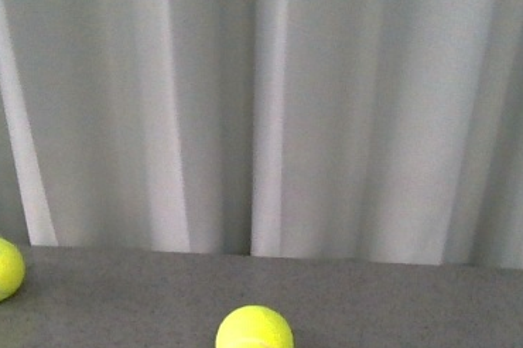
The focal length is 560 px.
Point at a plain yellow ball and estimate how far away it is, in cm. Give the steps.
Pixel: (253, 343)
Edge pixels: (215, 344), (294, 344)
Size in the image = 294 - 215 = 79 px
True size ≈ 6.8 cm
Distance from the camera = focal length · true size / size in the image = 560 · 6.8 / 79 = 48.2 cm
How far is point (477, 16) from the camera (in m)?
0.525
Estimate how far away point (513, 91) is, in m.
0.601
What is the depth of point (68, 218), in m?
0.698
